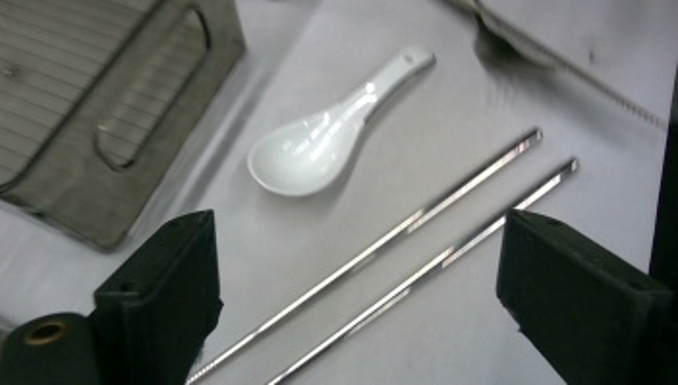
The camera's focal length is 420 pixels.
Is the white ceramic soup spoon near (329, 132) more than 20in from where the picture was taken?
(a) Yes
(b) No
b
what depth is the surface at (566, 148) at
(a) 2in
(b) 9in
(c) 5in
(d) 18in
b
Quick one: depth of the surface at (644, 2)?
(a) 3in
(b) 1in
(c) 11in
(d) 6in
c
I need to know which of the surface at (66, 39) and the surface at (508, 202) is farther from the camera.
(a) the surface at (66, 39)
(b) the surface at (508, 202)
a
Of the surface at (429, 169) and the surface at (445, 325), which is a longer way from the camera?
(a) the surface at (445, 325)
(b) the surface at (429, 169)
b
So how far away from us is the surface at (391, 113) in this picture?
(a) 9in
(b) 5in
a
